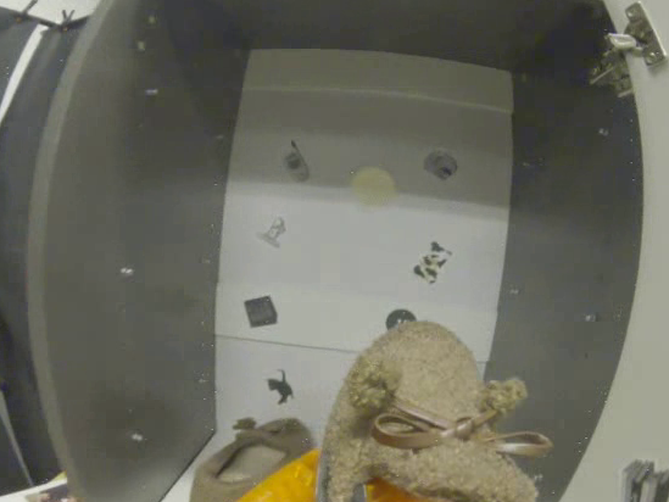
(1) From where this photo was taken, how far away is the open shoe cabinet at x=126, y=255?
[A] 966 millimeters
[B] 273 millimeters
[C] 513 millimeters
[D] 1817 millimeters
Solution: [B] 273 millimeters
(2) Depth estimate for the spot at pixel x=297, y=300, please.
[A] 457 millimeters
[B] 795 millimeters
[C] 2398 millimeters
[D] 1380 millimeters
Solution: [A] 457 millimeters
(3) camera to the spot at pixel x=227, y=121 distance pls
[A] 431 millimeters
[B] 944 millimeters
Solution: [A] 431 millimeters
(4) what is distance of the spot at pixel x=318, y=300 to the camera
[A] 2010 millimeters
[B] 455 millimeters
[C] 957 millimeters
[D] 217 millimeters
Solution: [B] 455 millimeters
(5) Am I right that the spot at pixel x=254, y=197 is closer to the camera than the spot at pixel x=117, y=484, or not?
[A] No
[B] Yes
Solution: [A] No
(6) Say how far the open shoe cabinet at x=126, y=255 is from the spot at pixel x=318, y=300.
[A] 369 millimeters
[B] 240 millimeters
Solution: [B] 240 millimeters
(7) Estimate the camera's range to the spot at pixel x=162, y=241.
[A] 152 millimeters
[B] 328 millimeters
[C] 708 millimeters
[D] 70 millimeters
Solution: [B] 328 millimeters
